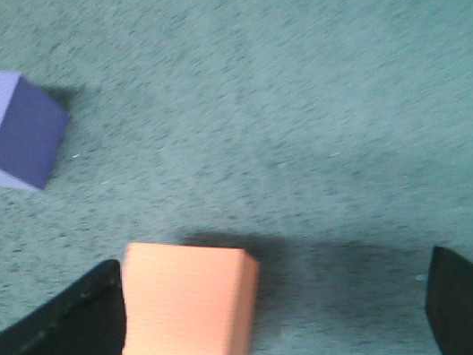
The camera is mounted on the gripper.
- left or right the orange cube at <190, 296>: left
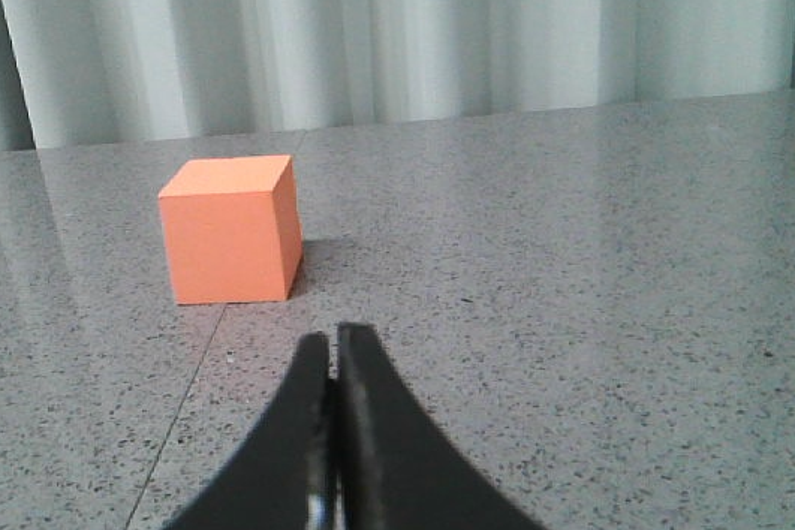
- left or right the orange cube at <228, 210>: left
